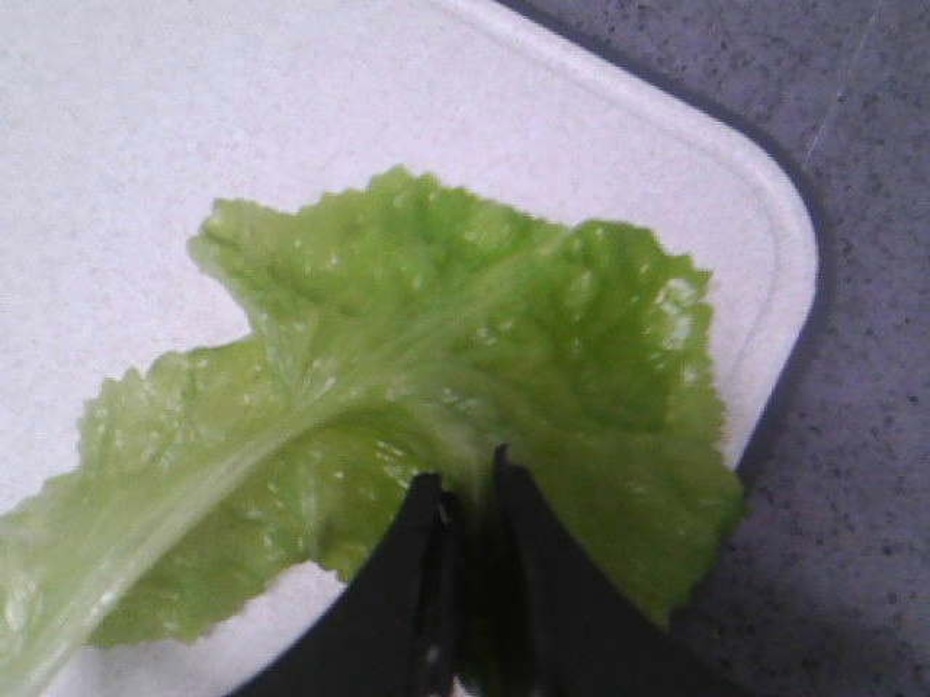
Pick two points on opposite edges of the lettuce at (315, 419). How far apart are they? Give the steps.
Physical span ≈ 12.6 cm
Edges: (80, 446), (710, 375)
Span in the image = √((710 − 80)² + (446 − 375)²) = 634 px
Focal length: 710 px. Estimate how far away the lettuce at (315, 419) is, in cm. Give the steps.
Depth = focal length × physical span ÷ span in the image = 710 × 12.6 ÷ 634 = 14.1 cm
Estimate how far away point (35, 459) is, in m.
0.151
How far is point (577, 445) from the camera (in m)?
0.140
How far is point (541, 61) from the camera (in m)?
0.190
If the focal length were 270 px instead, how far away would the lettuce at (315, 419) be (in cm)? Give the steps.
Depth = focal length × physical span ÷ span in the image = 270 × 12.6 ÷ 634 = 5.4 cm
